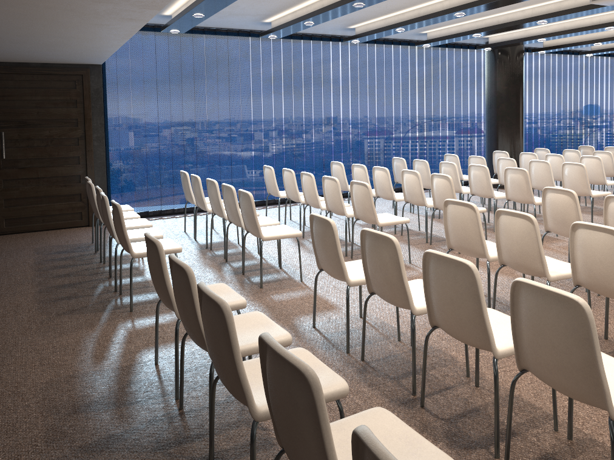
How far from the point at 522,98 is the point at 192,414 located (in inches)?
403

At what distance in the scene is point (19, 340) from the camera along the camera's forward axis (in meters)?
4.02

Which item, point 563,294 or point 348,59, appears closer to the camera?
point 563,294

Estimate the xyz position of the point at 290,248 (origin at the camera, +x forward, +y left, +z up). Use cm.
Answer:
(654, 19, -22)

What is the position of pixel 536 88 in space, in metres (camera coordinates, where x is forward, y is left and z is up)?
(12.33, -5.47, 3.36)

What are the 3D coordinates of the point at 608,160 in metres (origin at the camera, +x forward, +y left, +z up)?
(9.24, -5.29, 1.21)

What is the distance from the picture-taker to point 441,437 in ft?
9.08

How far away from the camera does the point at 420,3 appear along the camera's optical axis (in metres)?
7.05

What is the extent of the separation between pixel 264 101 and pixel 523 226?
6460 millimetres

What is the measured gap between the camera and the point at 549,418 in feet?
9.53

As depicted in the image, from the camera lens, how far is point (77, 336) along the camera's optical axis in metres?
4.07

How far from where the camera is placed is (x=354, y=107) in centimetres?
1017

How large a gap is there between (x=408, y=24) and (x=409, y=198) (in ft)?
8.74

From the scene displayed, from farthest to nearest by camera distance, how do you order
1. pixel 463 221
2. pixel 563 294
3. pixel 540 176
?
pixel 540 176 → pixel 463 221 → pixel 563 294

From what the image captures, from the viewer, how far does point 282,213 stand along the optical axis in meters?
8.93

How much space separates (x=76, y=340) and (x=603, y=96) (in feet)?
47.0

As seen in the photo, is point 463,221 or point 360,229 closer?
point 463,221

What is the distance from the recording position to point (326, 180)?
20.3ft

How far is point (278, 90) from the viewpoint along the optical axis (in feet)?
30.8

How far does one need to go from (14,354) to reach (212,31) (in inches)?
253

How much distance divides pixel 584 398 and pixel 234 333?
1.34 meters

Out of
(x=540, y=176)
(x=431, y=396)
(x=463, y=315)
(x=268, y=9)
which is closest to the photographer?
(x=463, y=315)
